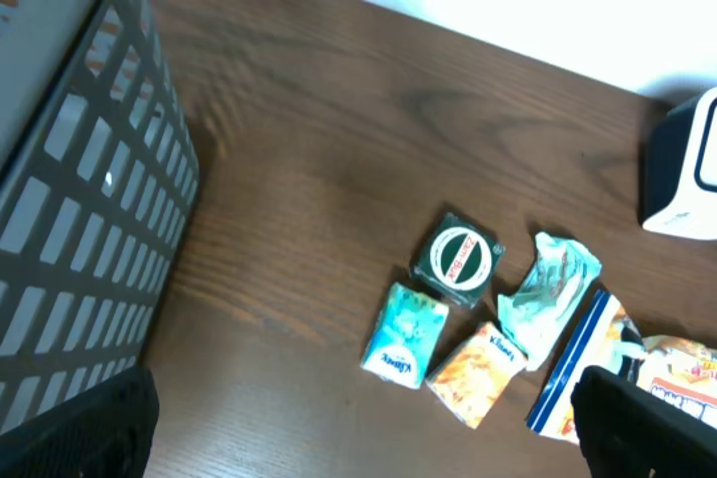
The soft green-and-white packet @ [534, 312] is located 30.5 centimeters from the end effector's fingertips.
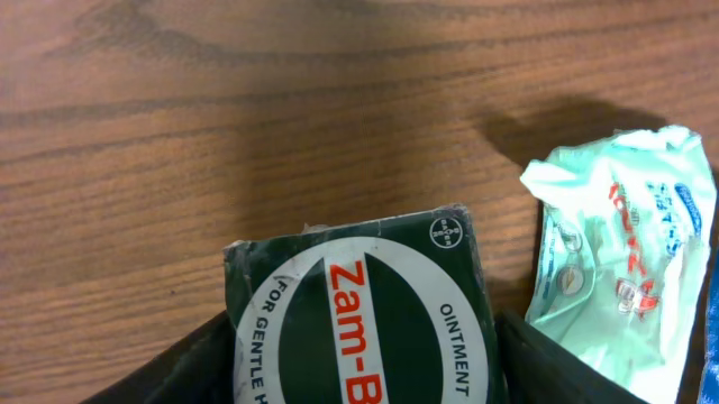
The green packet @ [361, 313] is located 2.1 centimeters from the end effector's fingertips.
